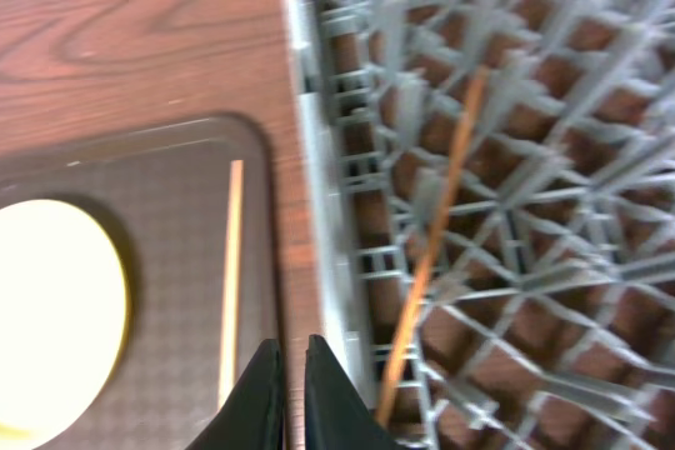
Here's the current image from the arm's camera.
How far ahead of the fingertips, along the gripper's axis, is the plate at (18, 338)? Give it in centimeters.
About 17.9 centimeters along the axis.
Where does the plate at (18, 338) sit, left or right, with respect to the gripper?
Should be left.
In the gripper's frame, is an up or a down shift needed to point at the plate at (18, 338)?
The gripper should go down.
